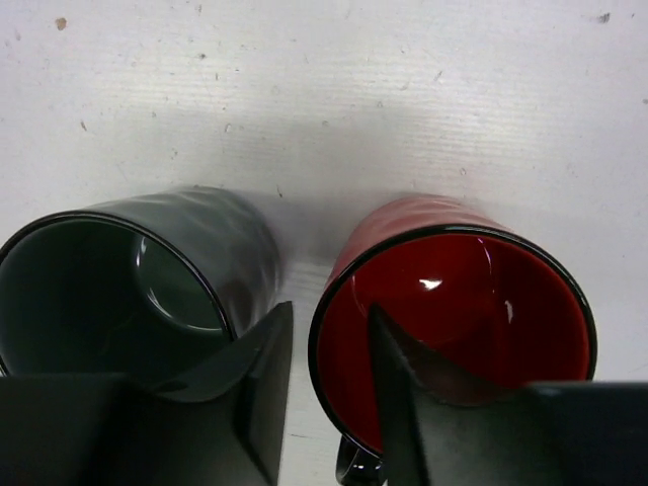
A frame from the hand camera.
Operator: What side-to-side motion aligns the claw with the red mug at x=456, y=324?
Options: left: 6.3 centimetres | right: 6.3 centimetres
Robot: right: 6.3 centimetres
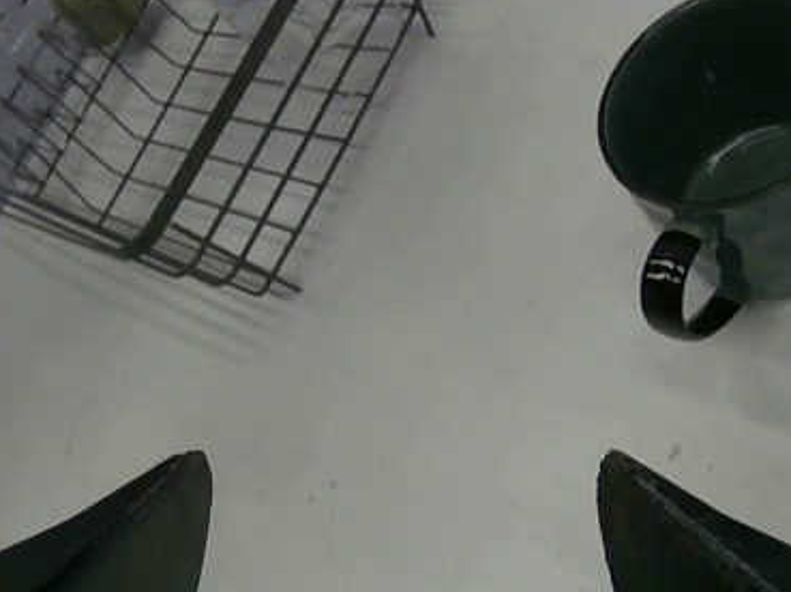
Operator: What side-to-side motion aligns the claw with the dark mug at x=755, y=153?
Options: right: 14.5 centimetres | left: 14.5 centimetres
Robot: right: 14.5 centimetres
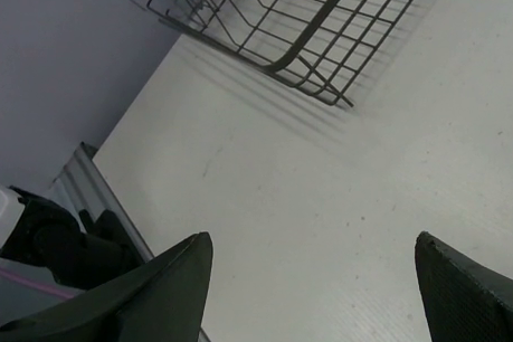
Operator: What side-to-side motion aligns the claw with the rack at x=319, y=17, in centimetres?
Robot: right: 0.4 centimetres
